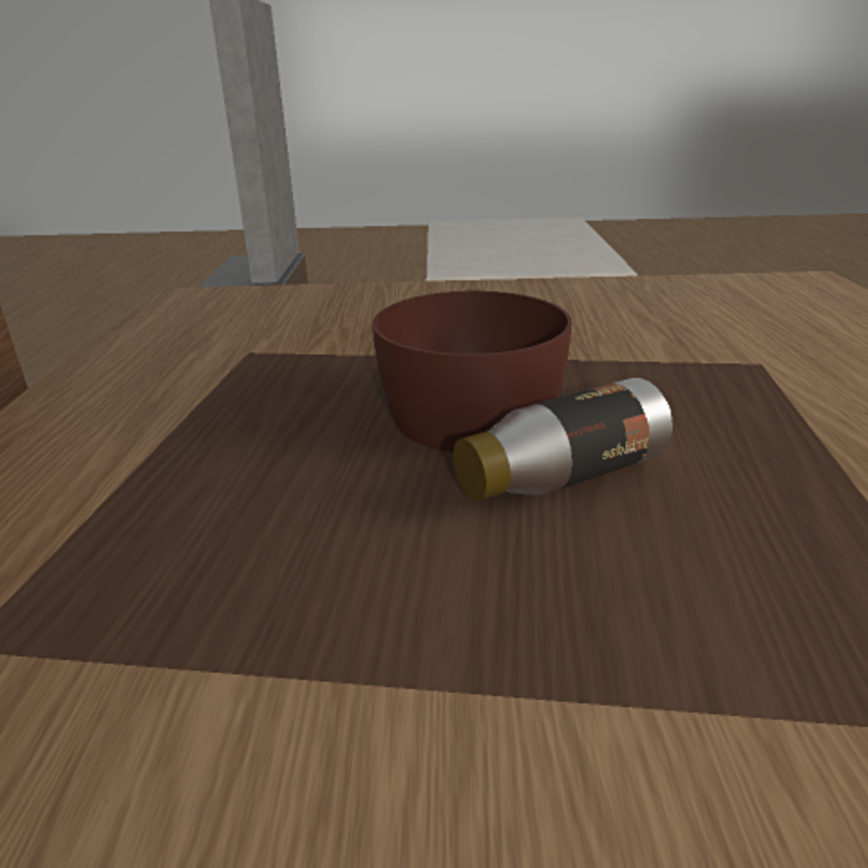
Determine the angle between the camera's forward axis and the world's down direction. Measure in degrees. 62
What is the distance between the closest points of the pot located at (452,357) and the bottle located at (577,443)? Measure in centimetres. 1.1
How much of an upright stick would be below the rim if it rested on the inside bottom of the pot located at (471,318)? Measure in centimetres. 5.9
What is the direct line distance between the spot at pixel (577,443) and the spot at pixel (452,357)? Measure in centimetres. 7.5
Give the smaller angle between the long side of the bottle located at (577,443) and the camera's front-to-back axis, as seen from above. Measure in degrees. 63
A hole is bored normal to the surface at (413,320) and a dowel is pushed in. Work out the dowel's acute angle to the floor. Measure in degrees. 3
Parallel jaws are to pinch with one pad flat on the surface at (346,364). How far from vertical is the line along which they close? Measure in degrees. 0
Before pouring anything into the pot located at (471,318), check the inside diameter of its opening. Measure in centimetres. 10.7
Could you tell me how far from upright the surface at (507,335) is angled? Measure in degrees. 7
